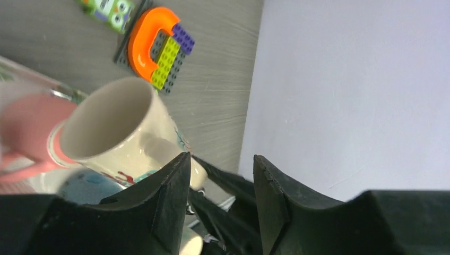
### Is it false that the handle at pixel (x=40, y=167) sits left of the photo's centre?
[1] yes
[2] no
[2] no

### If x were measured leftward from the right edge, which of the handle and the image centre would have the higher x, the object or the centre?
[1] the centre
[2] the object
[2] the object

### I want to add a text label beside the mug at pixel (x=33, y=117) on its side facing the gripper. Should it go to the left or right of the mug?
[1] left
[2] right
[2] right

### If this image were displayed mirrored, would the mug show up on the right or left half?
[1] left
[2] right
[2] right

